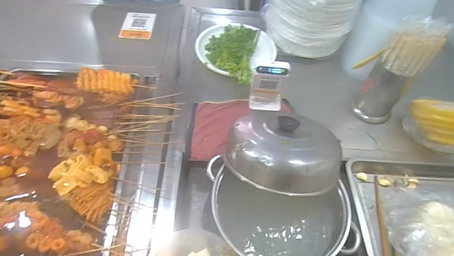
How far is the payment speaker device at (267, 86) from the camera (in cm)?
76.2
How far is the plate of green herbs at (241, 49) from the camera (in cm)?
90.4
